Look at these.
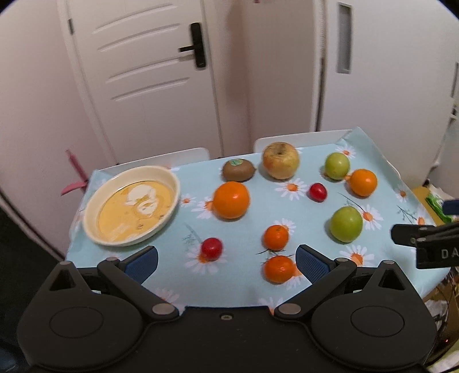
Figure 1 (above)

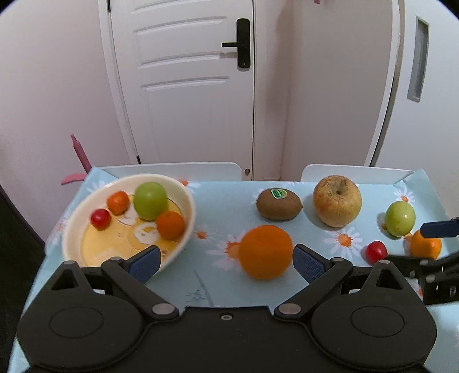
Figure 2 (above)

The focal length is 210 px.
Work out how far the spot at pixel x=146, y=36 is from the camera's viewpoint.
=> about 82.2 cm
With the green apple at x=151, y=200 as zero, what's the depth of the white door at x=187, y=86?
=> about 75.2 cm
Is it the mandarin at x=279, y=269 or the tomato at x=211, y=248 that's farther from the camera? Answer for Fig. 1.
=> the tomato
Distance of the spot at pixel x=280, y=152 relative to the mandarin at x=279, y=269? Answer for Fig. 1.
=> about 22.5 cm
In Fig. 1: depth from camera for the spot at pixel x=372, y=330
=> about 4.2 cm
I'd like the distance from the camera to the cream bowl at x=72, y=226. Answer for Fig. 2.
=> about 25.6 cm
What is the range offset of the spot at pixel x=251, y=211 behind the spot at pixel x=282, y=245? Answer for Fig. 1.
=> about 7.0 cm
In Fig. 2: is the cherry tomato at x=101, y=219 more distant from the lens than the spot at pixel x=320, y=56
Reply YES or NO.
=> NO
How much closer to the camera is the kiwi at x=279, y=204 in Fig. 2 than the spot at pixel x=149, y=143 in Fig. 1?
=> 104.0 cm
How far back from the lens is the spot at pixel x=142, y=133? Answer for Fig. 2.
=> about 122.0 cm
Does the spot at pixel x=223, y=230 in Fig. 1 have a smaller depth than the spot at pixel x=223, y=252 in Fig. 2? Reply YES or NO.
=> NO
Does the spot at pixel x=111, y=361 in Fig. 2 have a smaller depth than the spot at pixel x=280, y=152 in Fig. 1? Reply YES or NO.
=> YES
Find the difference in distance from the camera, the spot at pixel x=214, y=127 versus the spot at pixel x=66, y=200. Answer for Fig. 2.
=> about 44.6 cm
